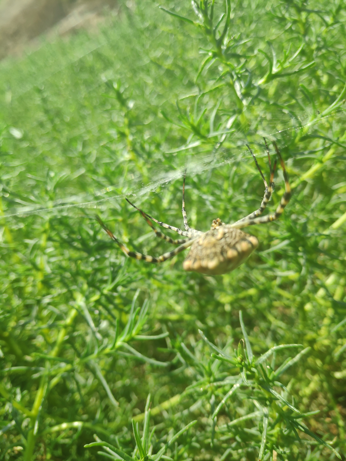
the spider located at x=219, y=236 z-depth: 9.2 centimeters
